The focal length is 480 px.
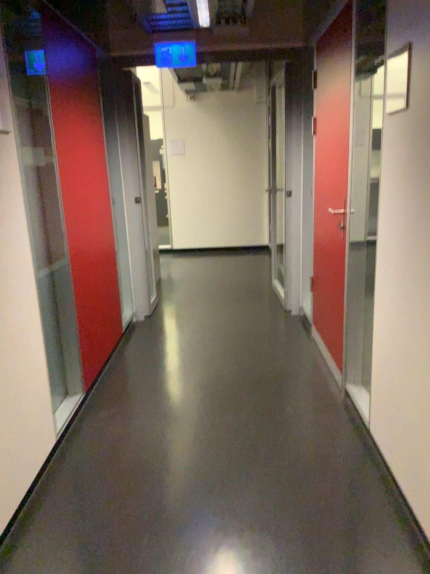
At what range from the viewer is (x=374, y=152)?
2.32m

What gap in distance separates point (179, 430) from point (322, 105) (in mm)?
2077

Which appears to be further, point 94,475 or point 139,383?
point 139,383

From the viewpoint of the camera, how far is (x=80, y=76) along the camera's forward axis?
287 cm

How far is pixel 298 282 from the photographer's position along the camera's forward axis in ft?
13.0

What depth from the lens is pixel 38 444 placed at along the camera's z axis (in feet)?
6.82

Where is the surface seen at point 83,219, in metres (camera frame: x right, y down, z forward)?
(-0.79, -0.37, 2.88)

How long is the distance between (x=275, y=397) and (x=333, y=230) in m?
1.08

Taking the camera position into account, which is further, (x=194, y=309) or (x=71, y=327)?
(x=194, y=309)

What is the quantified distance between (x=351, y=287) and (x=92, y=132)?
6.13 feet

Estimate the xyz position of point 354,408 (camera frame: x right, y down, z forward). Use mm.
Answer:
(762, 693, 2596)

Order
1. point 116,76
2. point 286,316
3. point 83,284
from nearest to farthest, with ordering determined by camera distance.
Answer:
point 83,284 → point 116,76 → point 286,316

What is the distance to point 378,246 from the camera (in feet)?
6.35

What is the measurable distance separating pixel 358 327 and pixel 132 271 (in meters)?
2.31

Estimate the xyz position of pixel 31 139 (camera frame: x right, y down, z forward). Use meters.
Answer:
(-0.88, -0.68, 2.30)

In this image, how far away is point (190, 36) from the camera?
3.69 metres

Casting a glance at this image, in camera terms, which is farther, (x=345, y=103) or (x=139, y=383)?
(x=139, y=383)

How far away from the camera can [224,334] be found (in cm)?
386

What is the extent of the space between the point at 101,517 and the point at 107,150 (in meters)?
2.83

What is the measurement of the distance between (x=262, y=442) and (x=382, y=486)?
591mm

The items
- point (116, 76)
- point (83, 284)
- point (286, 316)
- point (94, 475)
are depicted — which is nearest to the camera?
point (94, 475)

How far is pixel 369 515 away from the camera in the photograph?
6.03 feet

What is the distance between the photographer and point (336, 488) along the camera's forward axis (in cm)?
199
